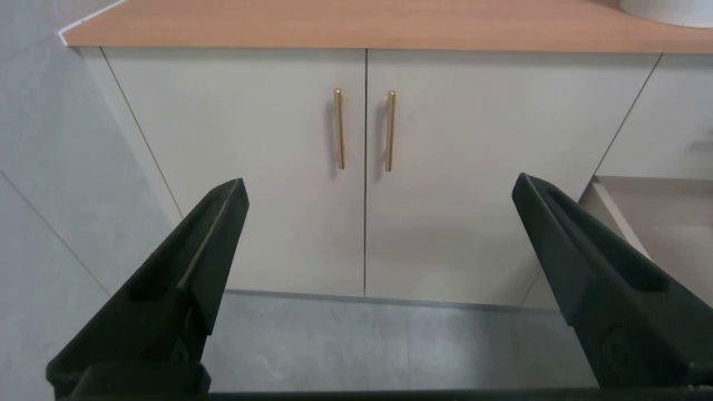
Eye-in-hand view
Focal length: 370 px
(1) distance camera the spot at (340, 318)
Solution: I'd estimate 102.6 cm.
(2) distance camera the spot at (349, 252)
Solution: I'd estimate 84.1 cm.
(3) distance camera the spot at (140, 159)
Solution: I'd estimate 68.7 cm.
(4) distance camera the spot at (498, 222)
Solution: I'd estimate 73.7 cm.
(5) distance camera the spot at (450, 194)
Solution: I'd estimate 69.3 cm.
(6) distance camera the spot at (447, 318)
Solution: I'd estimate 102.3 cm.
